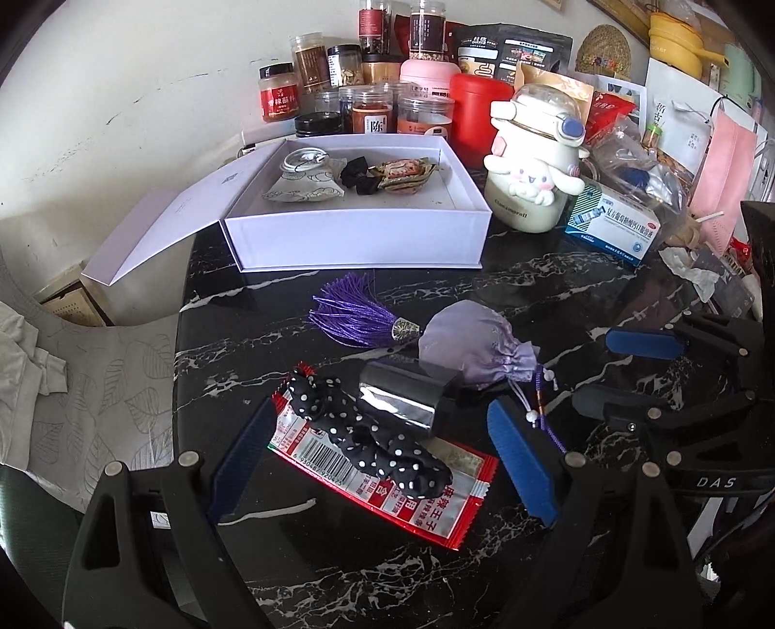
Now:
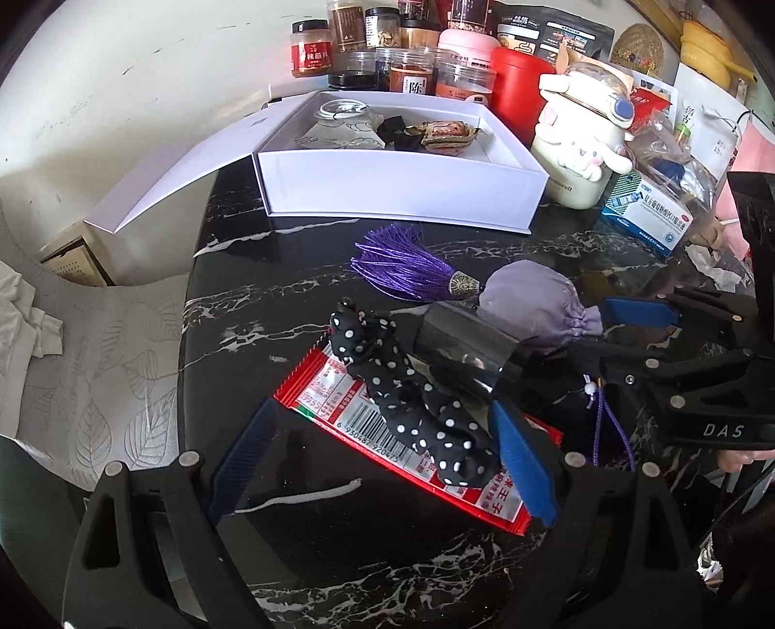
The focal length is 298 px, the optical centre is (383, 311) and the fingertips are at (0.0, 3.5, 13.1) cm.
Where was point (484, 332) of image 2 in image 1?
[411, 381]
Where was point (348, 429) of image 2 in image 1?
[302, 459]
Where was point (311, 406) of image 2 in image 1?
[273, 440]
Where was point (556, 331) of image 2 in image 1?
[484, 370]
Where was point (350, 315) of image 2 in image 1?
[302, 381]
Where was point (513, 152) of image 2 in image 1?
[465, 187]
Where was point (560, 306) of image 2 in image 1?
[489, 346]
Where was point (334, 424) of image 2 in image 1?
[291, 454]
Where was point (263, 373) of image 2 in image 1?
[238, 413]
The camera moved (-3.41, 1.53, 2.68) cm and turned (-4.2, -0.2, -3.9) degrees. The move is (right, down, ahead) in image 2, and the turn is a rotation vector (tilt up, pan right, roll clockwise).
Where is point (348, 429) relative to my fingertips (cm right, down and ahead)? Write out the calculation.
Same point in image 1: (302, 459)
Lens distortion: too large to triangulate
Estimated depth ~ 12.5 cm
Right of the camera ~ -1.5 cm
Down from the camera ~ 5.3 cm
From the fingertips = (right, down, depth) - fingertips = (-1.5, 5.3, 12.5) - (0.0, 3.5, 13.1) = (-1.5, 1.8, -0.6) cm
Would the fingertips close on that exact spot? maybe
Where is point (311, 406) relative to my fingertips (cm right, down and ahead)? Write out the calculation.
Same point in image 1: (273, 440)
Lens distortion: too large to triangulate
Estimated depth ~ 13.1 cm
Right of the camera ~ -3.3 cm
Down from the camera ~ 4.4 cm
From the fingertips = (right, down, depth) - fingertips = (-3.3, 4.4, 13.1) - (0.0, 3.5, 13.1) = (-3.3, 0.9, 0.0) cm
Would the fingertips close on that exact spot? maybe
